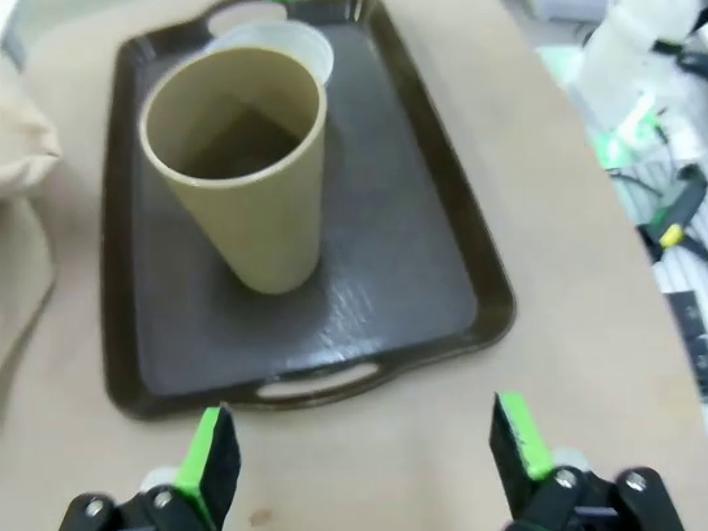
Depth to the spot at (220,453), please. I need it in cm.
About 11.8 cm
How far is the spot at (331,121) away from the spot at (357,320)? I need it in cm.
About 18.4 cm
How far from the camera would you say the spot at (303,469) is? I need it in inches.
About 11.4 in
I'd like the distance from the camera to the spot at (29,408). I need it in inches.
About 11.5 in
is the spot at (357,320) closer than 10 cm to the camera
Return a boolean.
False
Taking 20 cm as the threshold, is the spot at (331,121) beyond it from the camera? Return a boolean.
True
